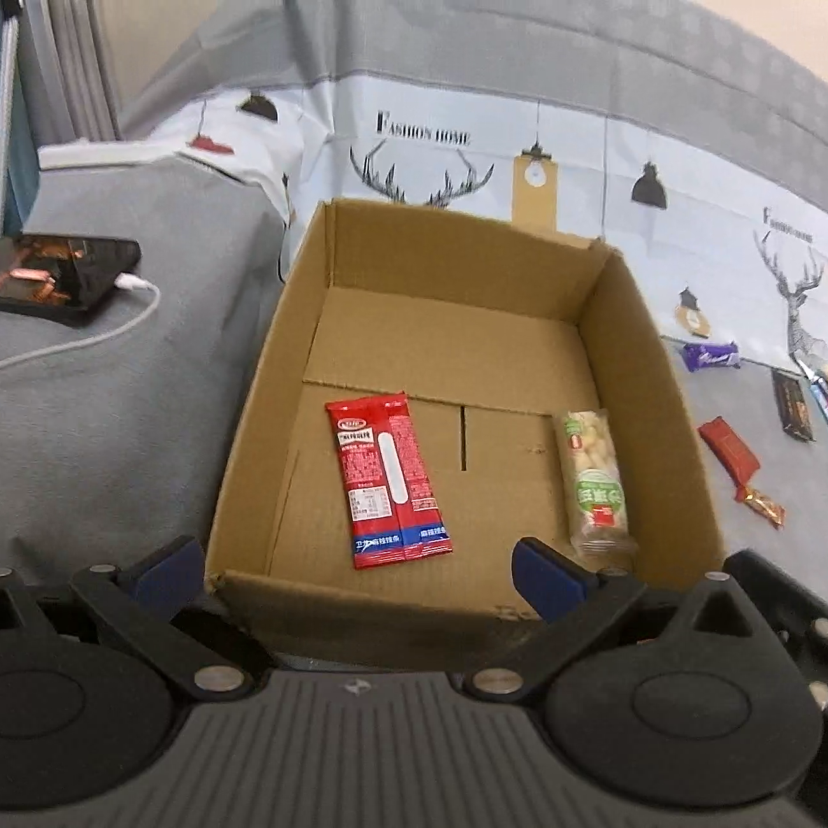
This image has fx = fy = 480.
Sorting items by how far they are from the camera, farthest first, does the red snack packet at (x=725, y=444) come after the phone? no
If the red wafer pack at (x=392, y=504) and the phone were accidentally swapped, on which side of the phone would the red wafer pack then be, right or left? left
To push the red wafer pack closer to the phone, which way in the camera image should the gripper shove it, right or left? left
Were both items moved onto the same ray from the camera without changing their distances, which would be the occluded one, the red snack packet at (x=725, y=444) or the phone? the red snack packet
